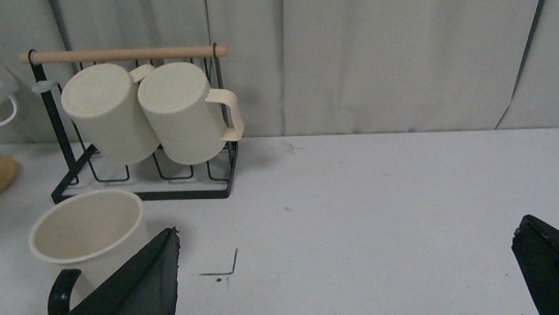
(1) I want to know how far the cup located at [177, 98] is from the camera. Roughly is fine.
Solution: approximately 43 cm
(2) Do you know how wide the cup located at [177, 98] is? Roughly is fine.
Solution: approximately 9 cm
